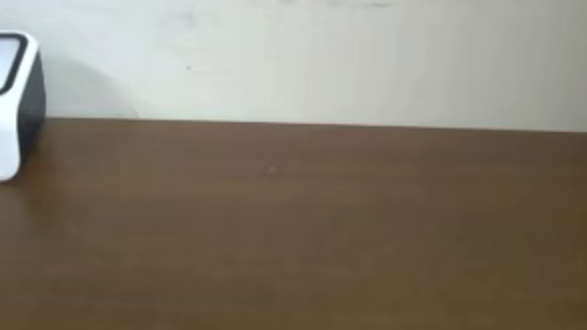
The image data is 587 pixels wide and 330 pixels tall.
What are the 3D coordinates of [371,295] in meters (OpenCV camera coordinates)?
(0.047, 0.081, 0.401)

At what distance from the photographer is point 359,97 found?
2.056ft

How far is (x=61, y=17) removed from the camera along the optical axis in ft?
1.929

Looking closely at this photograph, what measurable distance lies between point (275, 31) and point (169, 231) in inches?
9.08

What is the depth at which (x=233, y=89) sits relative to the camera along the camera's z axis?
622 millimetres

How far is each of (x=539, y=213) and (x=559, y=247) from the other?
47 millimetres

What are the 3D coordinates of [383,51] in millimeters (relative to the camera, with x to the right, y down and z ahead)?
(81, -103, 606)

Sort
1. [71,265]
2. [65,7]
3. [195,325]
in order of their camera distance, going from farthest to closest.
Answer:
[65,7] → [71,265] → [195,325]

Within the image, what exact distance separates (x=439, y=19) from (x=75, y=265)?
380 mm

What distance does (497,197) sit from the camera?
52.4cm

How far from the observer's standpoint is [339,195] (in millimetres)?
513

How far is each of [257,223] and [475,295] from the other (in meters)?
0.157

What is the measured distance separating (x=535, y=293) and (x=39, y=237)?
33.1cm

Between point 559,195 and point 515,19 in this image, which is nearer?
point 559,195

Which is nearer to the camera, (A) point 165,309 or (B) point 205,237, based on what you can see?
(A) point 165,309

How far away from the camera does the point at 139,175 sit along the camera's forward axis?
52.9 cm

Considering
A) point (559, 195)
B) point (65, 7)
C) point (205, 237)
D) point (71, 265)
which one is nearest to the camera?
point (71, 265)

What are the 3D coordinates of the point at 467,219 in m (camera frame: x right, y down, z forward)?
(0.128, 0.041, 0.489)

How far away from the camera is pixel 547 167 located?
1.894 feet

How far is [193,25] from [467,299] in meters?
0.345

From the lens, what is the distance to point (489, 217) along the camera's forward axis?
494mm

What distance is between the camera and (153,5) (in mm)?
585
